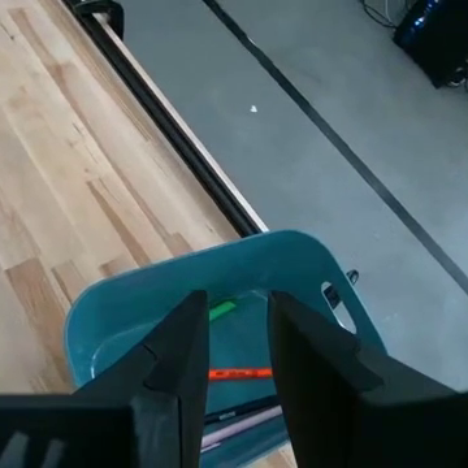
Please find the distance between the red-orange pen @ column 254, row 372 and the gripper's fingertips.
40 cm
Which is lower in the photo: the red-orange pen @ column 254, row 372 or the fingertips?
the red-orange pen @ column 254, row 372
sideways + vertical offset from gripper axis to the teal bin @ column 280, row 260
7 cm to the right; 14 cm down
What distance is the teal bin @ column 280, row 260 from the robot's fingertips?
37 cm
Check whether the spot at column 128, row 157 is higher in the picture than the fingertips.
yes
